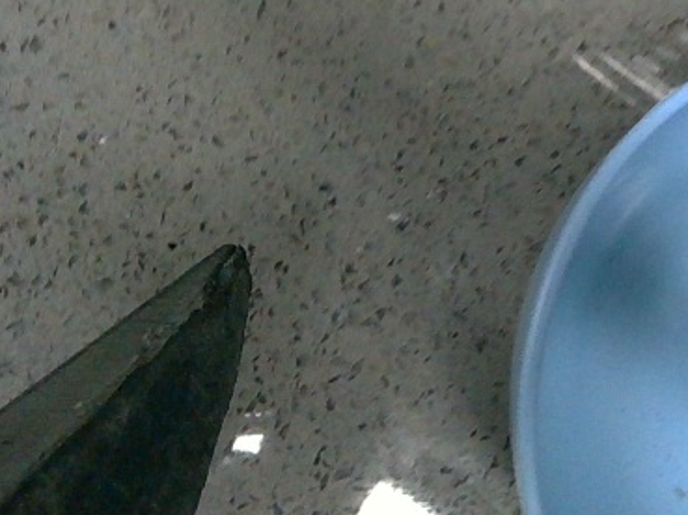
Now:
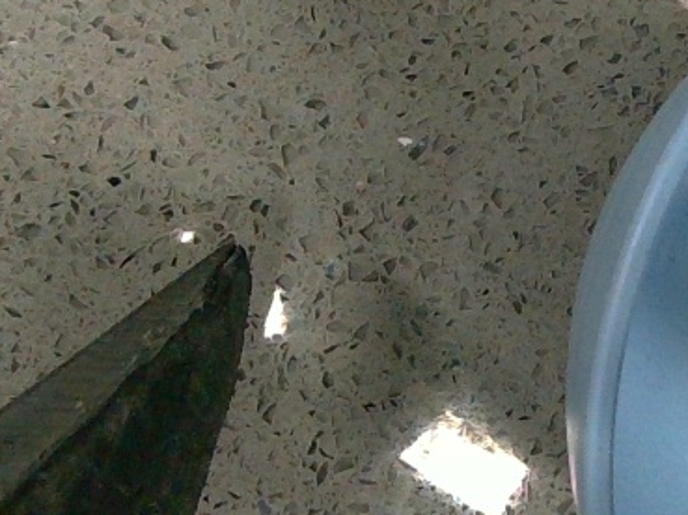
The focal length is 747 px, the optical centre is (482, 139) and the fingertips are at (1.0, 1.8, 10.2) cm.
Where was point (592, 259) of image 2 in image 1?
[528, 299]
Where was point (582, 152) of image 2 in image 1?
[530, 225]
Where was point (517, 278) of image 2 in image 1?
[479, 325]
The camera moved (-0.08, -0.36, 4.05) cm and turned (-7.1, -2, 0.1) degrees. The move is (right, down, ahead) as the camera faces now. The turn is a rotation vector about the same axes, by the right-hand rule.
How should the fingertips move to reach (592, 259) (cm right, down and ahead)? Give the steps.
In image 1: (528, 299)
Lens distortion: small
Corrected for the turn = (528, 299) rotated by (7.1, 2, -0.1) degrees = (553, 204)
Parallax in y = 204 - 259 = -55 px
Pixels from centre = 204 - 139 = 65 px
Depth = (focal length * move down - pixels from centre * move ahead) / parallax = (747 * (-0.36) - 65 * 4.05) / (-55) = (-268.92 - 263.25) / (-55) = -532.17 / (-55) = 9.7 cm
Right of the camera = (x - centre x) * depth / focal length = (592 - 482) * 9.7 / 747 = 1.4 cm
Down from the camera = (y - centre y) * depth / focal length = (259 - 139) * 9.7 / 747 = 1.6 cm
Offset = (right, down, depth) - fingertips = (1.4, 1.6, 9.7) - (1.0, 1.8, 10.2) = (0.4, -0.2, -0.5) cm
If I closed now, would that point be between the fingertips? yes
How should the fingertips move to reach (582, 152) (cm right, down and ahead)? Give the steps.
In image 1: (530, 225)
Lens distortion: small
Corrected for the turn = (530, 225) rotated by (7.1, 2, -0.1) degrees = (556, 132)
Parallax in x = 556 - 582 = -26 px
Pixels from centre = 556 - 482 = 74 px
Depth = (focal length * move right - pixels from centre * move ahead) / parallax = (747 * (-0.08) - 74 * 4.05) / (-26) = (-59.76 - 299.7) / (-26) = -359.46 / (-26) = 13.8 cm
Right of the camera = (x - centre x) * depth / focal length = (582 - 482) * 13.8 / 747 = 1.8 cm
Down from the camera = (y - centre y) * depth / focal length = (152 - 139) * 13.8 / 747 = 0.2 cm
Offset = (right, down, depth) - fingertips = (1.8, 0.2, 13.8) - (1.0, 1.8, 10.2) = (0.8, -1.6, 3.6) cm
If I closed now, would that point be between the fingertips? no
